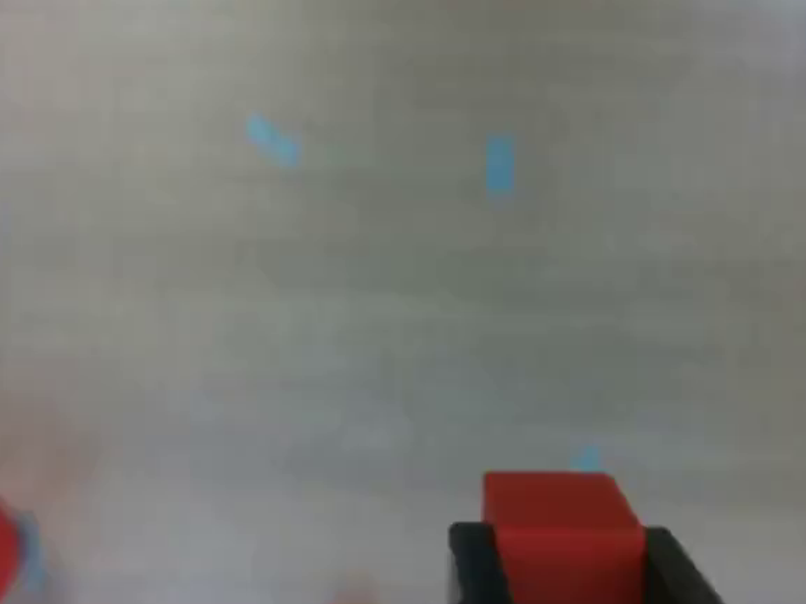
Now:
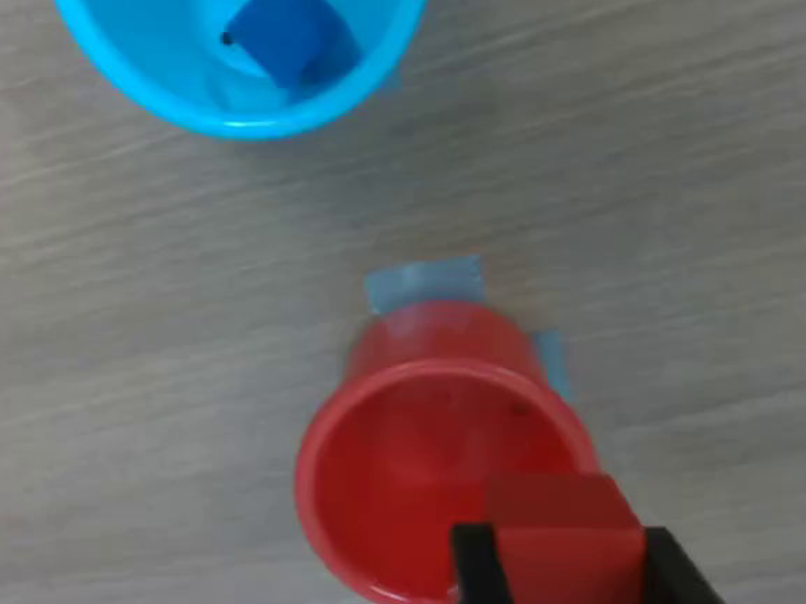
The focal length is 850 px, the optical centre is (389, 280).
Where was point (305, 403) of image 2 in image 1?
out of view
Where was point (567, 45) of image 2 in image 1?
[54, 337]
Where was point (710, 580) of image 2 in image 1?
out of view
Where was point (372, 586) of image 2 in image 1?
out of view
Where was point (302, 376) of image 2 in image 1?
out of view
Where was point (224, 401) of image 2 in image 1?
out of view
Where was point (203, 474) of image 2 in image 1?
out of view
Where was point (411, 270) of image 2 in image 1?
out of view
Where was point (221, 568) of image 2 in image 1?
out of view
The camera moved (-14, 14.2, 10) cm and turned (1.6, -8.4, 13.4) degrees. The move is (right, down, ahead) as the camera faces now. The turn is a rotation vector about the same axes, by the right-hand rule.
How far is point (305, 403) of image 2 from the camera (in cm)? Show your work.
In image 1: out of view, so can't triangulate
Depth by eye ≈ 34.2 cm
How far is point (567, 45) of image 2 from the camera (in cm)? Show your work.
In image 1: (54, 337)
Lens distortion: small
Without the rotation = (54, 337) rotated by (-1.6, 8.4, -13.4) degrees = (213, 417)
Parallax in y = 417 − 45 = 372 px
Pixels from centre = 417 − 280 = 137 px
Depth = (focal length × move down − pixels from centre × move ahead) / parallax = (850 × 14.2 − 137 × 10) / 372 = (12070 − 1370) / 372 = 10700 / 372 = 28.8 cm
